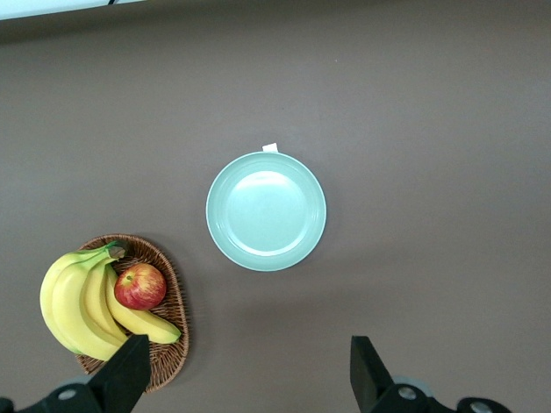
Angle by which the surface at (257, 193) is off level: 1°
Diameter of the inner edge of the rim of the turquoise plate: 18.5 cm
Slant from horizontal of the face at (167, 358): 26°
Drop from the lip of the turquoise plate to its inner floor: 1.8 cm
